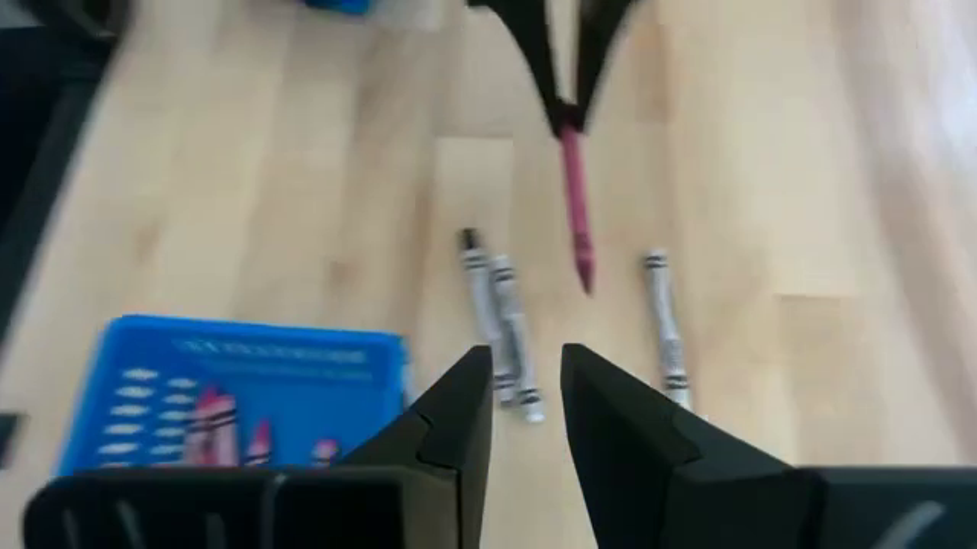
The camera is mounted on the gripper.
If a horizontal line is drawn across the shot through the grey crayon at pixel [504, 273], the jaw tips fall below it.
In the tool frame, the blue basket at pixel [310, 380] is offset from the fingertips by 0.091 metres left, 0.068 metres down and 0.100 metres forward.
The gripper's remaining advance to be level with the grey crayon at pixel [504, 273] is 0.138 metres.
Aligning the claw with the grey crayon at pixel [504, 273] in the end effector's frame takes 0.001 metres left and 0.030 metres down.
